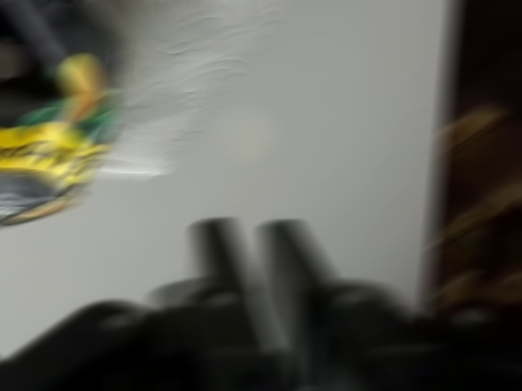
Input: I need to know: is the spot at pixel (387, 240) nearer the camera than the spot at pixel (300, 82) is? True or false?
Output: False
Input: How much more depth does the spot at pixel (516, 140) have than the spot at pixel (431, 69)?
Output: Approx. 216.0 centimeters
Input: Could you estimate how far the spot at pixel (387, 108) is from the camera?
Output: Approx. 54.5 centimeters
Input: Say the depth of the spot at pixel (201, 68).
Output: Approx. 39.3 centimeters
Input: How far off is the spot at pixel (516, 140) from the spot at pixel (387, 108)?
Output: Approx. 228.9 centimeters
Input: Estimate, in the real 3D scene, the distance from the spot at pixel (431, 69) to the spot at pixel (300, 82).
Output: Approx. 12.4 centimeters
